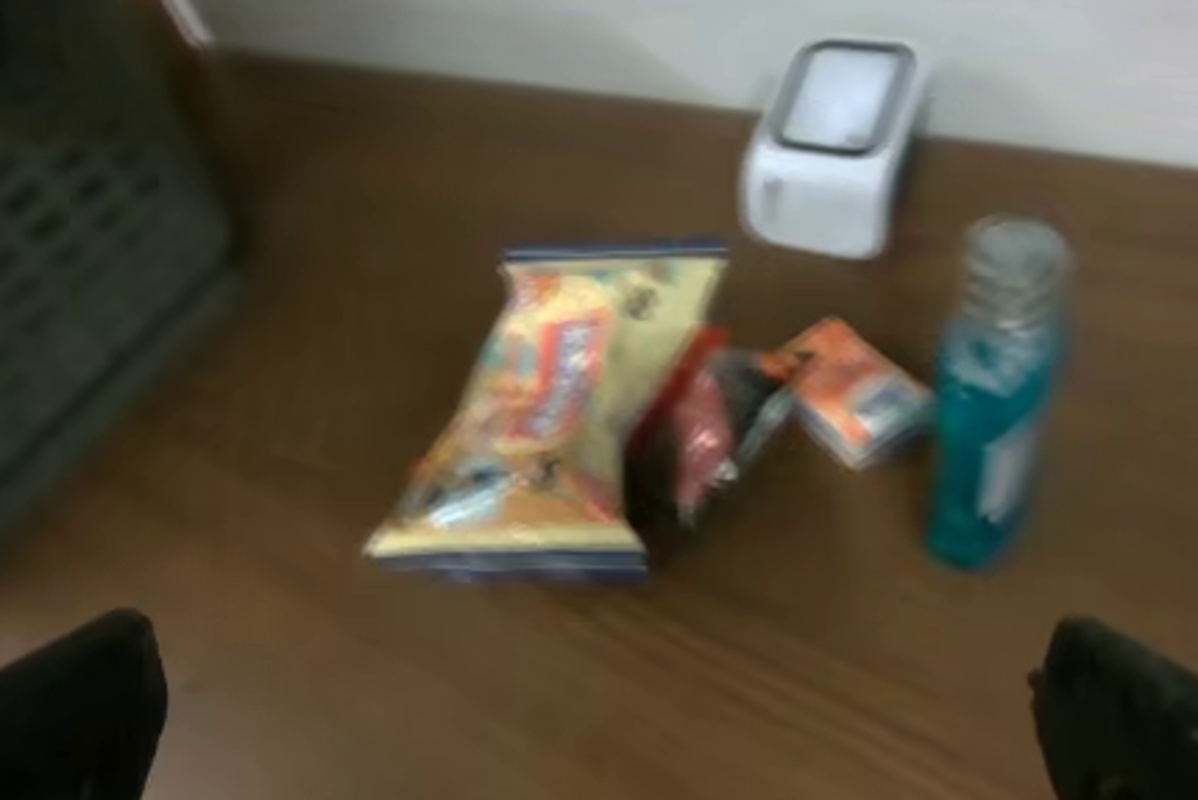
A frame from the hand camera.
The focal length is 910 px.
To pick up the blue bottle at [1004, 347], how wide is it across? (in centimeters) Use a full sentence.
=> In reality, the blue bottle at [1004, 347] is 4.1 cm wide.
